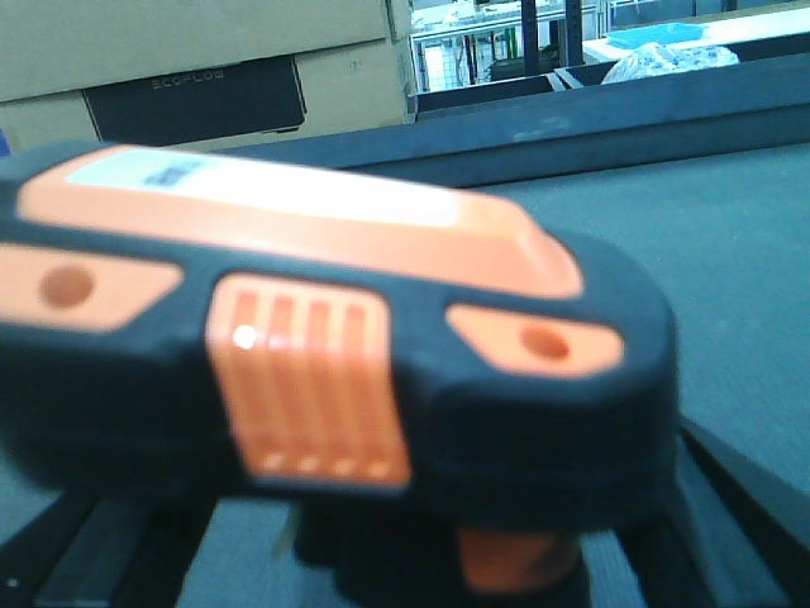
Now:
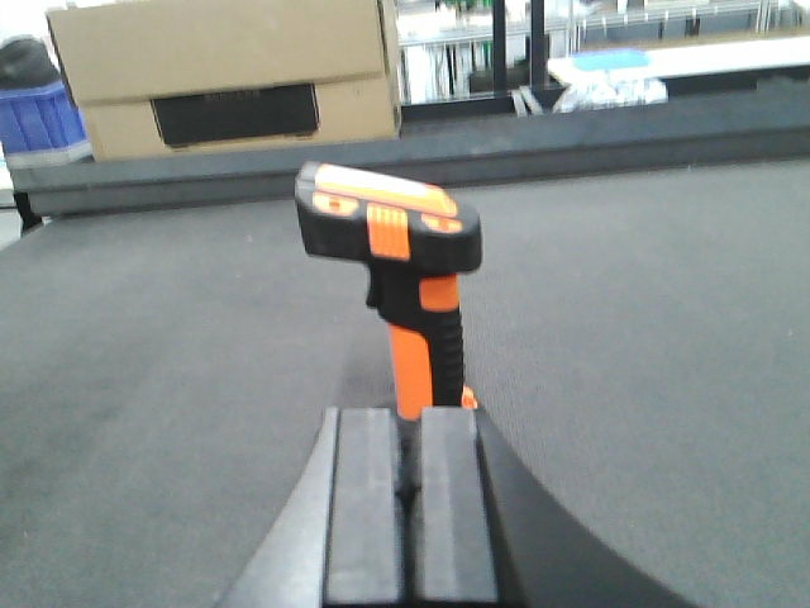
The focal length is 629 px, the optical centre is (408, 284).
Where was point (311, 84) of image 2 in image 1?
[291, 57]
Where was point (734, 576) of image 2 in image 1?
out of view
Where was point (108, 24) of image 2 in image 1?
out of view
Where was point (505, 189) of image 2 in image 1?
[565, 187]
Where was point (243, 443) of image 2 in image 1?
out of view
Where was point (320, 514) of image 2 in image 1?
out of view
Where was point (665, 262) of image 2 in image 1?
out of view
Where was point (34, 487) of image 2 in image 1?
out of view
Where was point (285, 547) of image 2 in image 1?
out of view
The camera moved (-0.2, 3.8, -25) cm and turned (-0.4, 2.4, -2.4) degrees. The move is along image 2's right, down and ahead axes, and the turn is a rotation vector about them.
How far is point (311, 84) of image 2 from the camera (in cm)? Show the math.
In image 1: (291, 57)
Lens distortion: small
Without the rotation = (291, 57) rotated by (0.4, -2.4, 2.4) degrees = (273, 45)
Disparity in y = 45 - 84 = -39 px
Pixels from centre = 45 - 284 = -239 px
Depth = (focal length × move down - pixels from centre × move ahead) / disparity = (629 × 3.8 - (-239) × (-25)) / (-39) = (2390.2 - 5975) / (-39) = -3584.8 / (-39) = 91.9 cm
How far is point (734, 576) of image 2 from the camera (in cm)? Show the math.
In image 1: out of view, so can't triangulate
Estimated depth ≈ 30.1 cm
